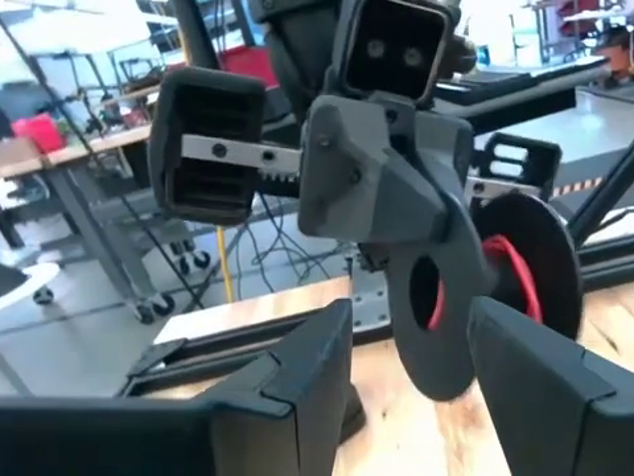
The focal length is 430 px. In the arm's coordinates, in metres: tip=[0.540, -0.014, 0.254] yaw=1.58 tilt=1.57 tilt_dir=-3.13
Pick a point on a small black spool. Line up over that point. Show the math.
Small black spool: pixel (515, 217)
Where the gripper would land: below the image
Gap right in the image ≈ 0.038 m
Gap up in the image ≈ 0.039 m
Image right, in the arm's axes = (cos(yaw), sin(yaw)) = (cos(1.58), sin(1.58)) = (-0.009, 1.000)
Image up, in the arm's axes = (-sin(yaw), cos(yaw)) = (-1.000, -0.009)
Move = gap right × image right + gap up × image up = 0.038 × (-0.009, 1.000) + 0.039 × (-1.000, -0.009) = (-0.039, 0.038) m
New position = tip + move = (0.540, -0.014) + (-0.039, 0.038) = (0.501, 0.024) m
Distance to move = √((-0.039)² + 0.038²) = 0.054 m
Lined up already (within 0.02 m)? 0.054 ≥ 0.02, so no
